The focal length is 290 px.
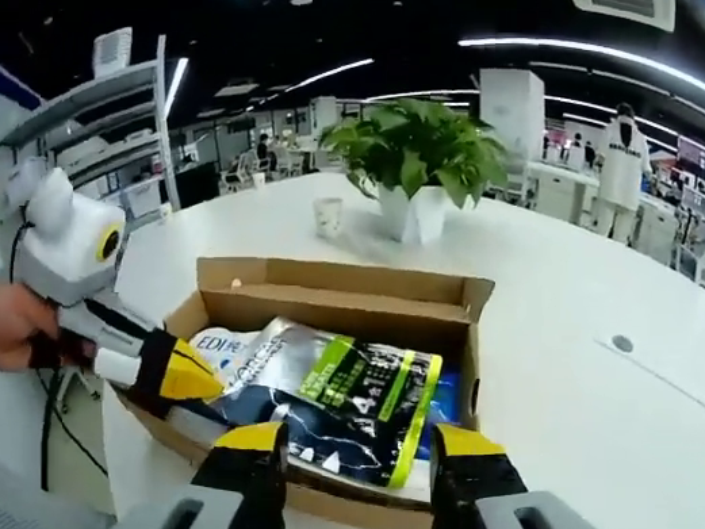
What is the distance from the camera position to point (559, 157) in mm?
4066

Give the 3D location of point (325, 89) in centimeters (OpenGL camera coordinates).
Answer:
(-60.2, 386.0, -543.1)

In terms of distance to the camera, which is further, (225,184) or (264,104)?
(264,104)

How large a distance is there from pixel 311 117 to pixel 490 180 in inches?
236.15

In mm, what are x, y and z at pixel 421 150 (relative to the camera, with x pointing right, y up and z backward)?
(122, 208, -479)

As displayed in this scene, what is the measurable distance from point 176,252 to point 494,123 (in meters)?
5.524

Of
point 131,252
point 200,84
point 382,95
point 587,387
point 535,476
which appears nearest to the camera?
point 535,476

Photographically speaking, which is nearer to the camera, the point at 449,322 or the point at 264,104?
the point at 449,322

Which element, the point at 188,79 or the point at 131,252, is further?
the point at 188,79

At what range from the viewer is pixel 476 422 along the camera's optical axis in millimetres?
132

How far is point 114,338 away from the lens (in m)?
0.128

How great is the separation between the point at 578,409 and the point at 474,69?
6137 millimetres

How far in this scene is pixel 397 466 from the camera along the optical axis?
0.435 feet

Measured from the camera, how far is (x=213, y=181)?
7.789ft

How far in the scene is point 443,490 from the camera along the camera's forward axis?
0.209ft

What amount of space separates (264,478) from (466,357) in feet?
0.585

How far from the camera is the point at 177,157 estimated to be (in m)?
4.960

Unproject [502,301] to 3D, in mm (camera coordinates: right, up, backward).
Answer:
(225, -51, -386)

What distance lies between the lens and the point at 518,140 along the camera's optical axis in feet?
13.709

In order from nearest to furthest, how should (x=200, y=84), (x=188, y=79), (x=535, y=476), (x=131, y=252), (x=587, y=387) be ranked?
1. (x=535, y=476)
2. (x=587, y=387)
3. (x=131, y=252)
4. (x=188, y=79)
5. (x=200, y=84)

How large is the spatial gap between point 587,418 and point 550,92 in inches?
254.68

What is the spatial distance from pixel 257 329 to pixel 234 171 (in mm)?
5325

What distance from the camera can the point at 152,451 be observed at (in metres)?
0.188
